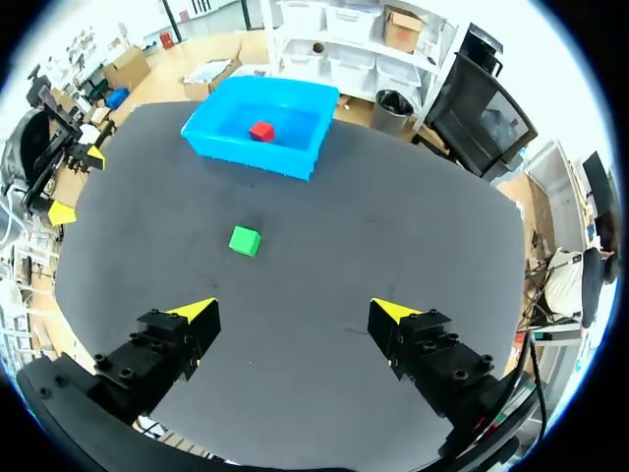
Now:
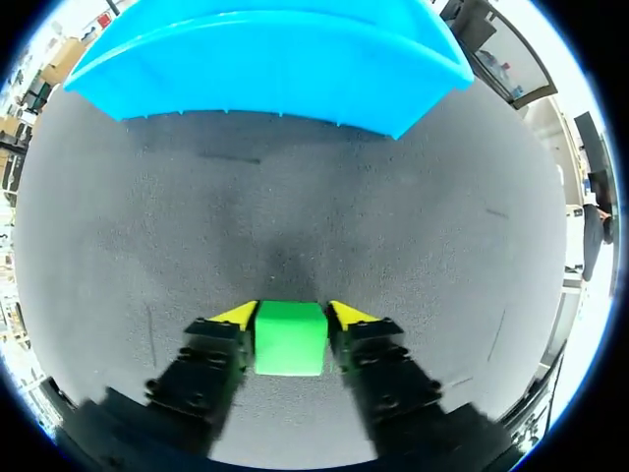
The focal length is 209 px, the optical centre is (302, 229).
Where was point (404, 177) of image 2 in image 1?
[306, 196]
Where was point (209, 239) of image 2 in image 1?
[230, 208]
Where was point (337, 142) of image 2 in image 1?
[282, 182]
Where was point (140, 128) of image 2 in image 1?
[209, 162]
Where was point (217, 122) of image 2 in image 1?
[242, 169]
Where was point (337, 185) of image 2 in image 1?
[277, 197]
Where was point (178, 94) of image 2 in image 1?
[229, 154]
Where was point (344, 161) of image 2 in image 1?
[282, 189]
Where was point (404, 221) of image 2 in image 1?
[301, 212]
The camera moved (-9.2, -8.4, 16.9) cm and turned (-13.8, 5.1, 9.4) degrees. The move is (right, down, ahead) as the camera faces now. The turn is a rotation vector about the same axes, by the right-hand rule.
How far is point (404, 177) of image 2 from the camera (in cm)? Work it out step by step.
Match in image 1: (306, 196)
Lens distortion: too large to triangulate
Estimated depth: about 10.8 cm
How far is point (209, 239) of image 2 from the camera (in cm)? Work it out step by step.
Match in image 1: (230, 208)
Lens distortion: too large to triangulate
Estimated depth: about 10.0 cm
